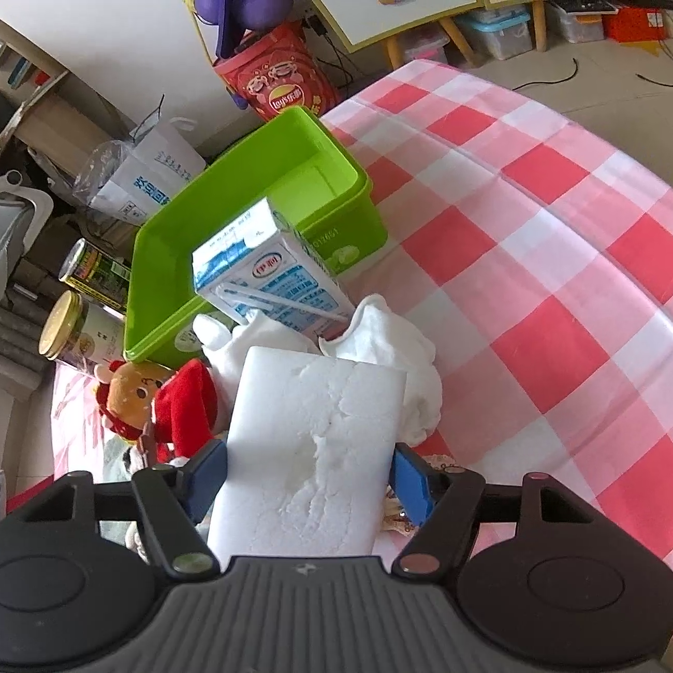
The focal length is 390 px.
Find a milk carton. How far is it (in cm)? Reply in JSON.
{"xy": [257, 262], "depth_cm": 21.4}
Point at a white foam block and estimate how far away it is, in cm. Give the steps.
Location: (312, 438)
Edges: (228, 453), (386, 481)
Span in pixels = sqrt((386 - 228)^2 + (481 - 453)^2) = 160 px
Real span ≈ 5.6 cm
Depth = focal length * real span / span in pixels = 390 * 5.6 / 160 = 13.7 cm
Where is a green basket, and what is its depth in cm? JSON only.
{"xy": [292, 162], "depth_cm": 40.3}
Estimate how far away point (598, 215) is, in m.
0.198
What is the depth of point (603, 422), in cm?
16.0
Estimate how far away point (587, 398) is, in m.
0.171
